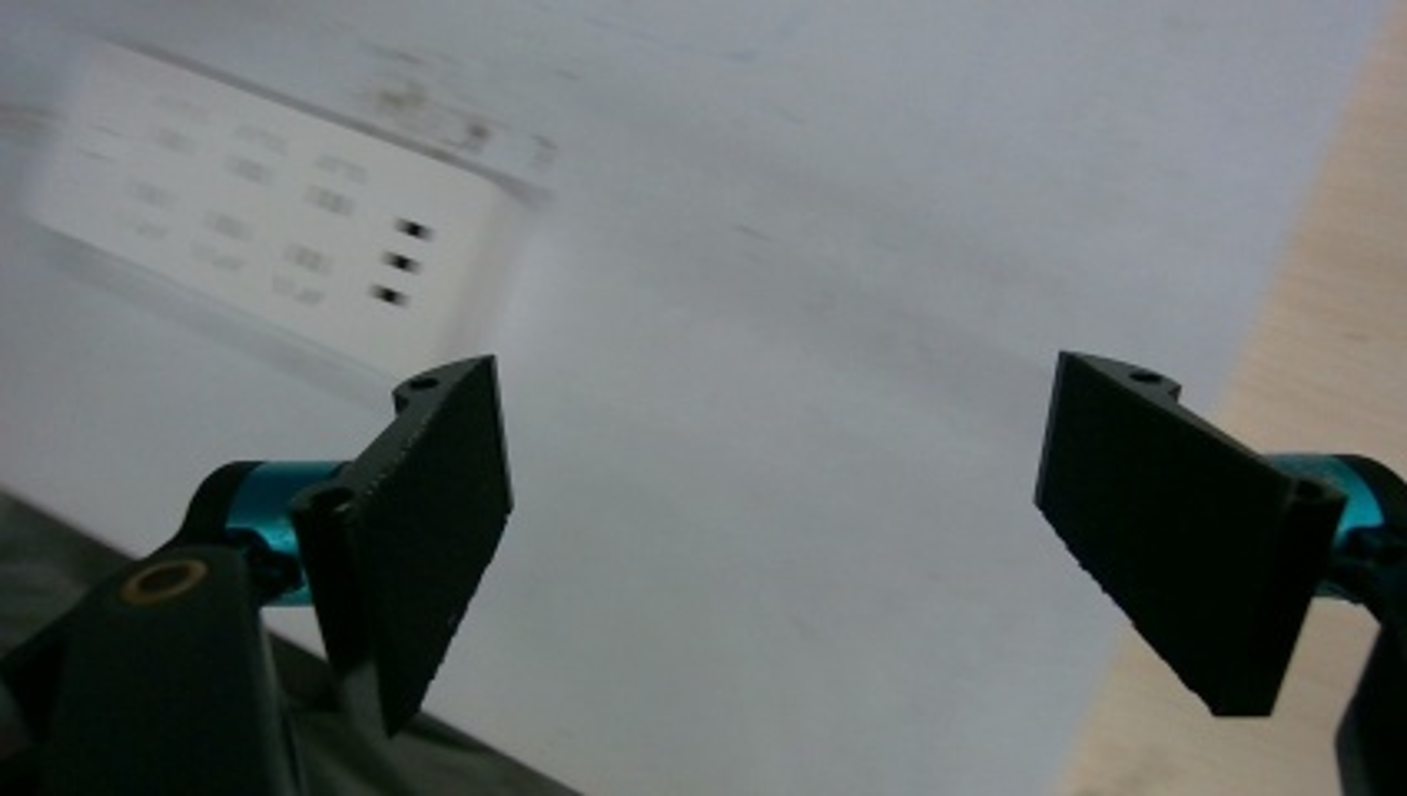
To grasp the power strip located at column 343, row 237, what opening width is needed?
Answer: Around 0.086 m, I'd say.
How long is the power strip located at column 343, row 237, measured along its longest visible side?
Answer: I'd put the power strip located at column 343, row 237 at 0.208 m.
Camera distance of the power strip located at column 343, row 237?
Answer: Close to 0.292 m.
